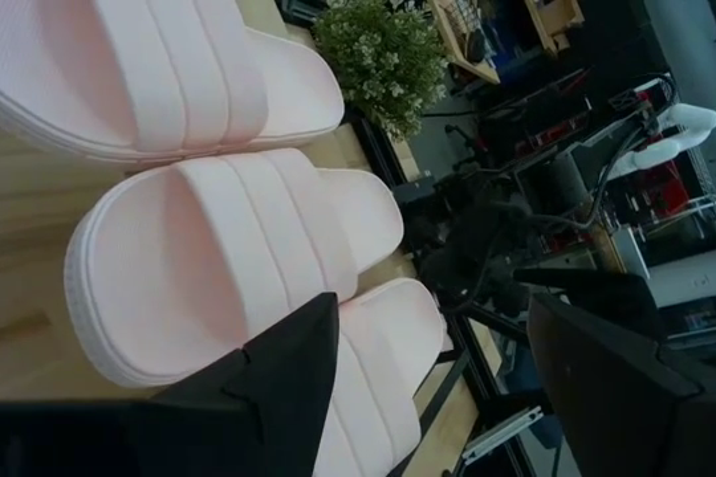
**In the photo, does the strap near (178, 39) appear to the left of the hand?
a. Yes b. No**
a.

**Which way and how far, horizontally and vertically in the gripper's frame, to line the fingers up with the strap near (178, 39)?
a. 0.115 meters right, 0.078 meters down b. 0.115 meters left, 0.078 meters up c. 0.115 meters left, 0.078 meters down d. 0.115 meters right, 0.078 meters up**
b.

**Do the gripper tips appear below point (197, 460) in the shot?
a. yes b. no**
b.

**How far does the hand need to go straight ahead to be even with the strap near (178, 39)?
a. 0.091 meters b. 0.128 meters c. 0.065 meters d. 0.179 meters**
b.

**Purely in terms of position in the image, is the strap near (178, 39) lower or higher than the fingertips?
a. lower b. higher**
b.

